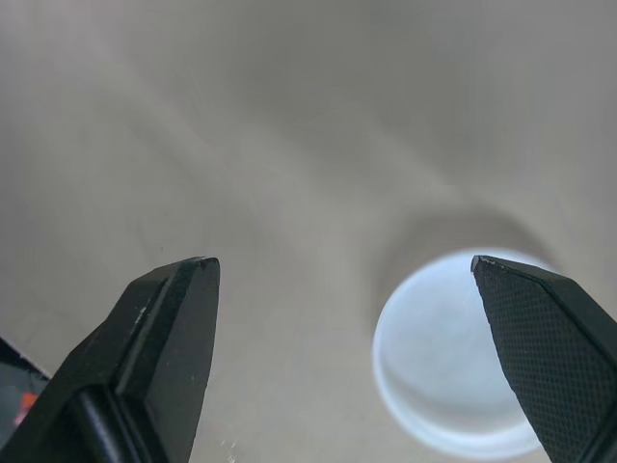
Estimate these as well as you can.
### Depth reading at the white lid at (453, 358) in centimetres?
13.1cm or so.

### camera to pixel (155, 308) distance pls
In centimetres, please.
Estimated at 6.7cm.

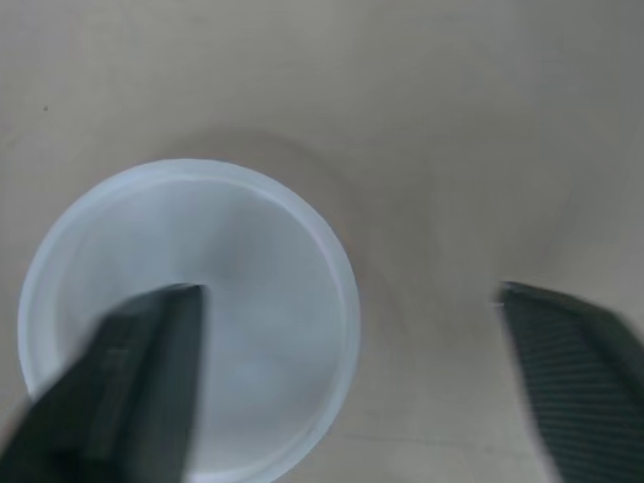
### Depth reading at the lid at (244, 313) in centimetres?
10.1cm or so.

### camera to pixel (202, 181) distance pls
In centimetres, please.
Estimated at 10.0cm.

